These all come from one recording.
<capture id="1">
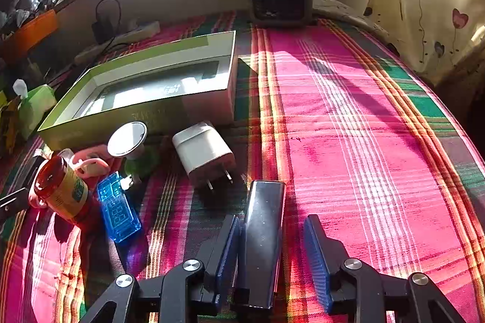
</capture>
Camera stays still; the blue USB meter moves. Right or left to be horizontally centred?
right
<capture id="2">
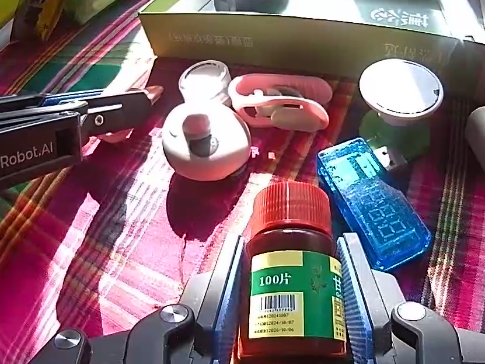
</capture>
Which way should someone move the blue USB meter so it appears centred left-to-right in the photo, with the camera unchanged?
left
